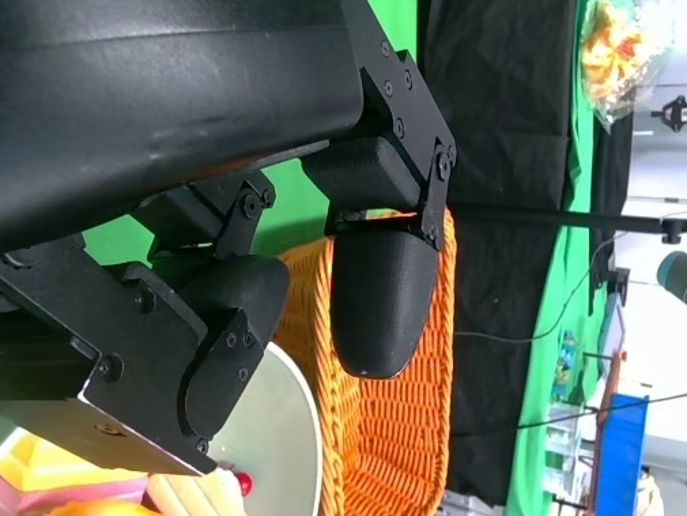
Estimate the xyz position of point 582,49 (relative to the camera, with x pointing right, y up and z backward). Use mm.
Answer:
(374, 326, -816)

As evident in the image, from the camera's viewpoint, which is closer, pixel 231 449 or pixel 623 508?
pixel 231 449

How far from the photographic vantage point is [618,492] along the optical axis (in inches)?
39.54

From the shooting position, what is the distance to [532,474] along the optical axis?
3.298 feet

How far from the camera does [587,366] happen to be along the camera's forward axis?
4.051 ft

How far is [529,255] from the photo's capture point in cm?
89.6

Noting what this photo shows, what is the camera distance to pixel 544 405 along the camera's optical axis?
3.173 feet

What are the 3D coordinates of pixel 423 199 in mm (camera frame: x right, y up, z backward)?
(20, 15, -135)

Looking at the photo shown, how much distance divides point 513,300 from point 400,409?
50.4cm

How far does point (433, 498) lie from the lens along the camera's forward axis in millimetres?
473

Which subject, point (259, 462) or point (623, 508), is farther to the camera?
point (623, 508)

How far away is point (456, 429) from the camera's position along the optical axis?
41.73 inches

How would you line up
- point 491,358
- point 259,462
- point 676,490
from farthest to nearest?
1. point 676,490
2. point 491,358
3. point 259,462

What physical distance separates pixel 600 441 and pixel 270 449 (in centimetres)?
93.1

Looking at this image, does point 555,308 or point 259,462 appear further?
point 555,308

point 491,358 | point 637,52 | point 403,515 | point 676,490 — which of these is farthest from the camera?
point 676,490

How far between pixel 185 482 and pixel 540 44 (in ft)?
2.554

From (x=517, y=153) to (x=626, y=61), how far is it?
211mm

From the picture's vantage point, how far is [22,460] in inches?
8.53

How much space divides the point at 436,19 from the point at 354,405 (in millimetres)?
654

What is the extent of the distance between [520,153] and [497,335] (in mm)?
331

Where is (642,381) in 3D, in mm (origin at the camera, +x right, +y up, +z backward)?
(1155, -478, -1971)

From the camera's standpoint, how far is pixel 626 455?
3.243 feet
